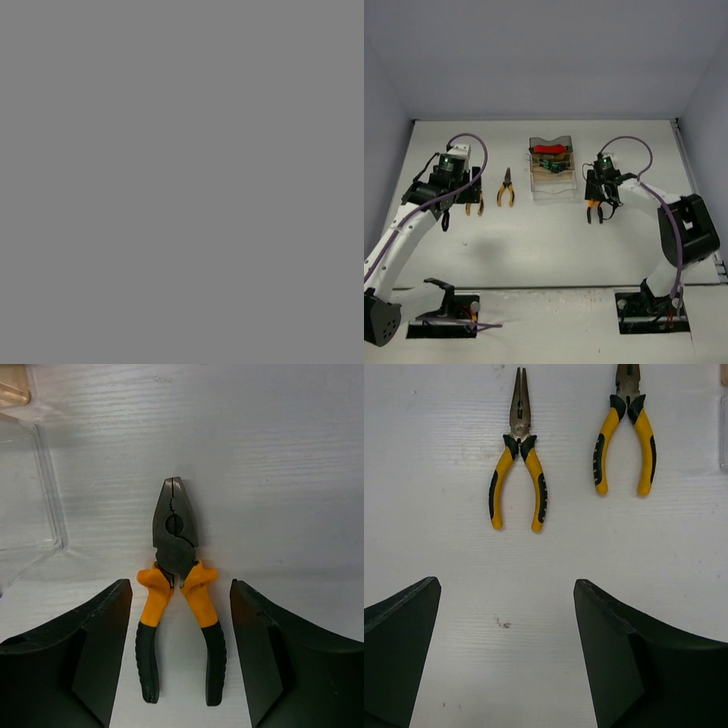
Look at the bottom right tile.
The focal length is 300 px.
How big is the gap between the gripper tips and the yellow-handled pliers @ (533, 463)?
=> 0.181m.
